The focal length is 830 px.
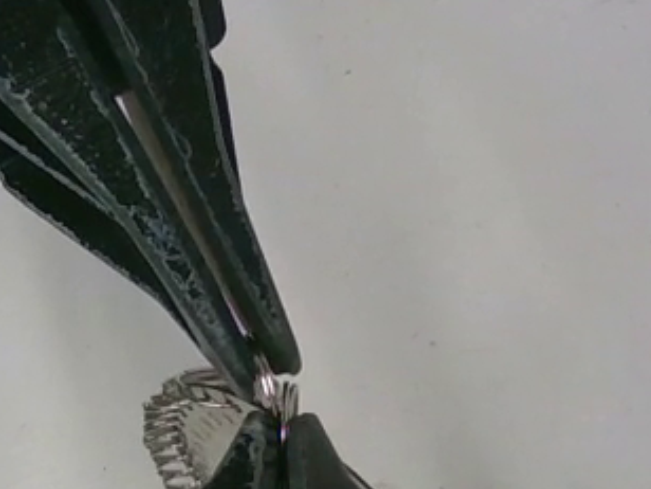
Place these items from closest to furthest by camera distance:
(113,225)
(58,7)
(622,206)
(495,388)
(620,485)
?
(58,7) → (113,225) → (620,485) → (495,388) → (622,206)

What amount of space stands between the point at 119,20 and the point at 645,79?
1.559 feet

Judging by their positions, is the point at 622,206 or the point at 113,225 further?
the point at 622,206

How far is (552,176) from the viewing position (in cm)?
49.0

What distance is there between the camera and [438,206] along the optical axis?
0.473 meters

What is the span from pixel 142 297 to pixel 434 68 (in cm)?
23.7

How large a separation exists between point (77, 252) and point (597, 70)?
13.36 inches

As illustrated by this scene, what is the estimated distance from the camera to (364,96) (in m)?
0.518

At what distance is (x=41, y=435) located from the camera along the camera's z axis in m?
0.386

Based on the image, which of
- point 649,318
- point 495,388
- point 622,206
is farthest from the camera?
point 622,206

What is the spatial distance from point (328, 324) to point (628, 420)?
0.157 metres

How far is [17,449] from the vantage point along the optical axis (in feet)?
1.252

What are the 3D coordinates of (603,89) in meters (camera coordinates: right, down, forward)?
(0.172, -0.094, 0.529)

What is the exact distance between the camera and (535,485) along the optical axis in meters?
0.384

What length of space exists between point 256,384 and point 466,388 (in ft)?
0.919

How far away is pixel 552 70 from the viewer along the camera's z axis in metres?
0.537

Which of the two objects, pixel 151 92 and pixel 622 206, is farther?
pixel 622 206

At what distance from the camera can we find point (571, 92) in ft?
1.729

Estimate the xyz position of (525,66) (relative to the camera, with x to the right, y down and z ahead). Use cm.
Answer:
(12.5, -11.1, 53.8)

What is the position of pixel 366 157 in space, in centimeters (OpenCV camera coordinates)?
(2.4, -5.0, 49.1)

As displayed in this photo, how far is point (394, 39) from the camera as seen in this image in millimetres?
547

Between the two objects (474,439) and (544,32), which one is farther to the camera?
(544,32)

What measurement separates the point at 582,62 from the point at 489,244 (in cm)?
15.8
